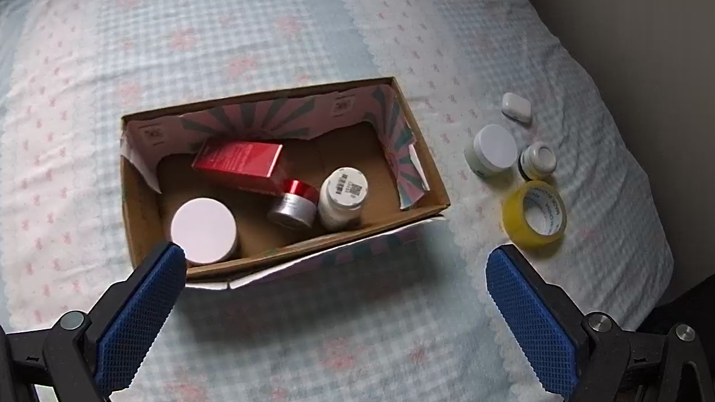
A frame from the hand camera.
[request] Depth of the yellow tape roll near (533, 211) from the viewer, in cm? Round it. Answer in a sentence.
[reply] In camera coordinates, the yellow tape roll near (533, 211) has a depth of 47 cm.
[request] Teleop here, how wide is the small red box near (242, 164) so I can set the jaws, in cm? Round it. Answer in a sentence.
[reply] The width across the small red box near (242, 164) works out to 5 cm.
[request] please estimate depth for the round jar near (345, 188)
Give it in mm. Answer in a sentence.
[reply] Measured from the camera, the round jar near (345, 188) is 352 mm away.
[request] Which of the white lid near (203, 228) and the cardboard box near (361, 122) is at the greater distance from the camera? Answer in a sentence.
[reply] Comparing how far the white lid near (203, 228) and the cardboard box near (361, 122) are from the camera, the farther is the cardboard box.
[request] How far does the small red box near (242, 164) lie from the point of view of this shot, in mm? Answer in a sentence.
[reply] The z-distance from the camera to the small red box near (242, 164) is 381 mm.
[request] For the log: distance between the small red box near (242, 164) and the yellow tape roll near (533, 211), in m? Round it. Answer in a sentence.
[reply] The distance of the small red box near (242, 164) from the yellow tape roll near (533, 211) is about 0.41 m.
